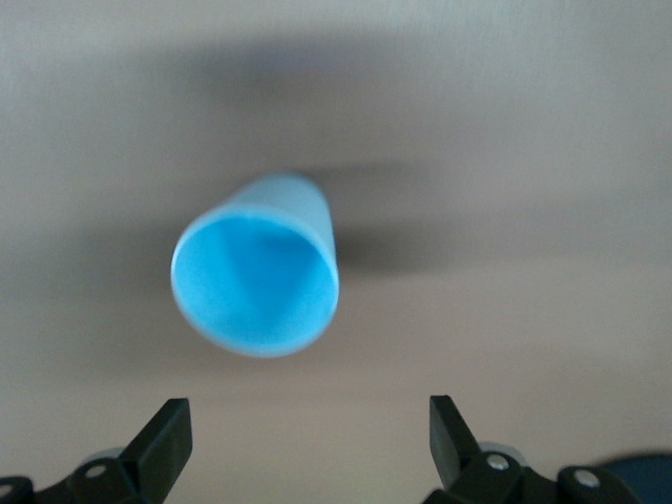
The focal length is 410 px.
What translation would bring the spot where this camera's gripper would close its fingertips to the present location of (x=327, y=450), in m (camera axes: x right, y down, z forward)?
(0.001, 0.115, 0.195)

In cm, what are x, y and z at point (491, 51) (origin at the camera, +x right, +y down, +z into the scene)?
(7.8, -10.2, 20.4)

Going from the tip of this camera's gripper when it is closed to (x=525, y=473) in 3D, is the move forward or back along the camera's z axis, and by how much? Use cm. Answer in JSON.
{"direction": "back", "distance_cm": 6.3}

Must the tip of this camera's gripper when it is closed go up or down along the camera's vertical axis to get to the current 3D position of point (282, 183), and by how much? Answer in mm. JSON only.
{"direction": "up", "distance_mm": 99}

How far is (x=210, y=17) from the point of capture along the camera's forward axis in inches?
8.04

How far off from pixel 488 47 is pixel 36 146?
0.263 metres

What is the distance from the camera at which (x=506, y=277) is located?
26.6 cm

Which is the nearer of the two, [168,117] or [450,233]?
[168,117]

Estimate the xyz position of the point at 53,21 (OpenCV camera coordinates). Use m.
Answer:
(-0.148, -0.120, 0.209)

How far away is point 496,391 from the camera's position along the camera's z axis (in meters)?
0.314

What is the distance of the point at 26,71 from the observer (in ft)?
0.727

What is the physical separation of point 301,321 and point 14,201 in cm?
20.9

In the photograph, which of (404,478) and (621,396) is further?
(404,478)

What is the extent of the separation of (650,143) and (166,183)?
278mm

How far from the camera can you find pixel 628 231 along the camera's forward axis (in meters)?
0.246

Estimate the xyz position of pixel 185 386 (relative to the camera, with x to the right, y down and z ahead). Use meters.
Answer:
(-0.125, 0.109, 0.330)

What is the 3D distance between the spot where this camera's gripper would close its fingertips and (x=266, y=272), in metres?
0.102

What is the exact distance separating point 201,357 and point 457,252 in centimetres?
20.7

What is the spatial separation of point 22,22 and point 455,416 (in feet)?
0.909

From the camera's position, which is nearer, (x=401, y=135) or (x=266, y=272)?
(x=401, y=135)

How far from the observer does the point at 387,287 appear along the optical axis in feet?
0.900

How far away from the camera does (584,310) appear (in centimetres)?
27.4

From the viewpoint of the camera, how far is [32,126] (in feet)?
0.773

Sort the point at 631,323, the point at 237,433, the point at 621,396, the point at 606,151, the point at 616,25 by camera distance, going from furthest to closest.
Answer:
the point at 237,433
the point at 621,396
the point at 631,323
the point at 606,151
the point at 616,25

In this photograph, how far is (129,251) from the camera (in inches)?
10.76

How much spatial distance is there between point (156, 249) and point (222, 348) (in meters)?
0.090

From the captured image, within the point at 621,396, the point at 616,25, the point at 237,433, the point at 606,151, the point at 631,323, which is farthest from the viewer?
the point at 237,433
